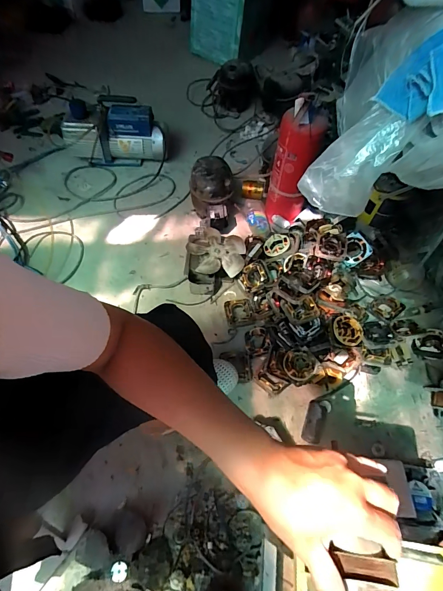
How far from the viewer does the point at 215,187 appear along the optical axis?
41.54 inches

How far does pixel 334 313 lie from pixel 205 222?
0.535 m

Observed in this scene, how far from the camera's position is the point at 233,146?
1384 mm

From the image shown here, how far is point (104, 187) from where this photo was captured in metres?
1.218

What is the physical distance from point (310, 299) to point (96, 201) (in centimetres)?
82.5

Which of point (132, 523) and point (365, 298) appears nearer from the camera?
point (132, 523)

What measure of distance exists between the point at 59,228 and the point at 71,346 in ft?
3.134

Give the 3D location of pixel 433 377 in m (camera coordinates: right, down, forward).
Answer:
(0.563, 0.215, 0.912)

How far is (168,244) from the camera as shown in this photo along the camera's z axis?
3.614ft

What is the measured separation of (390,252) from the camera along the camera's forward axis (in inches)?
39.57

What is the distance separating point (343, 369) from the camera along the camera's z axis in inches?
33.60

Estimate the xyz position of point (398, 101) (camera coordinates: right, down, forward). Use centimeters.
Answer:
(27.2, -30.0, 51.6)

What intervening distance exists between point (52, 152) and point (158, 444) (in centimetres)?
110.5

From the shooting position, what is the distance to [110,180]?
125.0cm

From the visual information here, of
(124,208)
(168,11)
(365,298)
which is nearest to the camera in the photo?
(365,298)

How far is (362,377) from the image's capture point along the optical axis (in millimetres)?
899

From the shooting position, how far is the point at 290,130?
2.950ft

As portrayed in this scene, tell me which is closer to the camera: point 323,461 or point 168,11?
point 323,461

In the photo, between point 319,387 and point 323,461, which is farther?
point 319,387

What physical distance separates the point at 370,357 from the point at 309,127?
0.613 metres

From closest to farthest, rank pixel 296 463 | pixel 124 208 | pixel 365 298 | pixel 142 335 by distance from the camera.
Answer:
pixel 296 463, pixel 142 335, pixel 365 298, pixel 124 208

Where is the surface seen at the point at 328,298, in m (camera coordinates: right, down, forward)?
(0.285, 0.008, 0.901)

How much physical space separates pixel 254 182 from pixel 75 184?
0.667 metres
